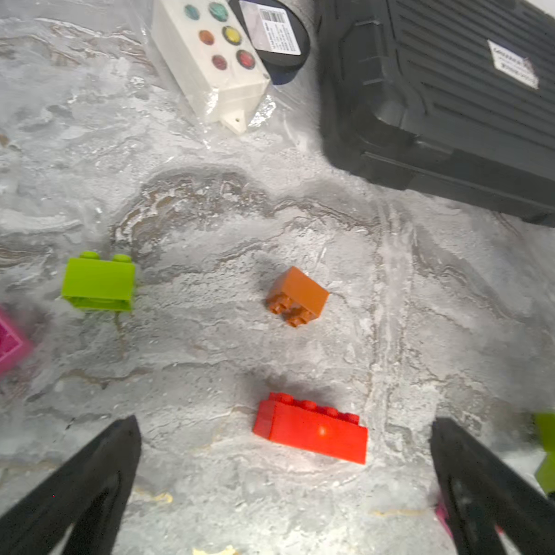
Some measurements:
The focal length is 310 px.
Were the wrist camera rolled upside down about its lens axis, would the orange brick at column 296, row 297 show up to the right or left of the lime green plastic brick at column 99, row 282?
left

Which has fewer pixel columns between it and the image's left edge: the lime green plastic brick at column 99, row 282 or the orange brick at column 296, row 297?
the lime green plastic brick

